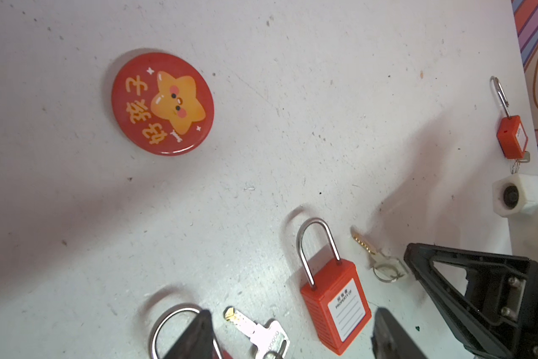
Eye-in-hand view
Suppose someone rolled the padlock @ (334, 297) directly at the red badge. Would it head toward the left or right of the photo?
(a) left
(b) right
a
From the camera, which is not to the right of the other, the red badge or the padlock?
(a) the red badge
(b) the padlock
a
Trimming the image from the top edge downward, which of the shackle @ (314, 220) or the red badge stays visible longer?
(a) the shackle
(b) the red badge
a
